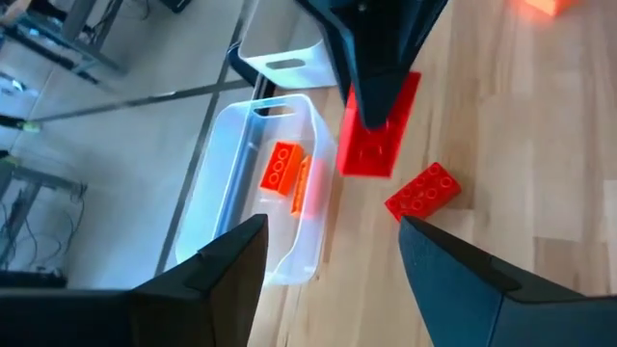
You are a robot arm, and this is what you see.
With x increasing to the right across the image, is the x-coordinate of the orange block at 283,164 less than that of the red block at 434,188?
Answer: yes
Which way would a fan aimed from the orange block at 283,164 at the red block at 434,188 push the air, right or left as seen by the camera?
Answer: right
